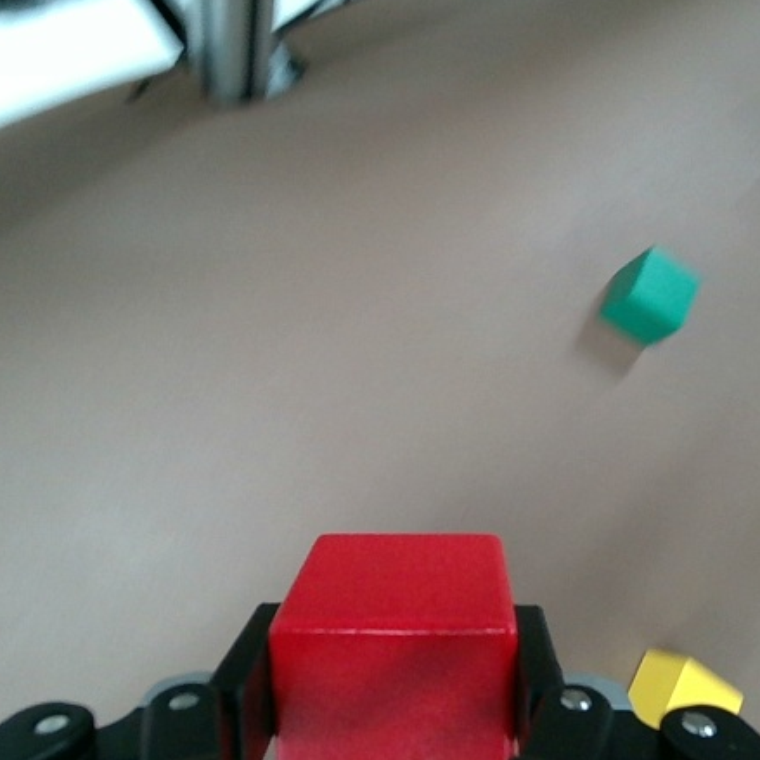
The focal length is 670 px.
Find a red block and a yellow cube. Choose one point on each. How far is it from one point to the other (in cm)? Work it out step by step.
Red block: at (393, 639), depth ≈ 13.2 cm
Yellow cube: at (670, 681), depth ≈ 45.1 cm
Difference in the image plane ≈ 22.3 cm
Depth difference = 45.1 - 13.2 = 31.9 cm
Distance = sqrt(difference in the image plane^2 + depth difference^2) = sqrt(22.3^2 + 31.9^2) = 38.9 cm
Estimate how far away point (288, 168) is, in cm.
49.0
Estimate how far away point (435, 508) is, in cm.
46.4
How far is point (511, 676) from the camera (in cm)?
13.4
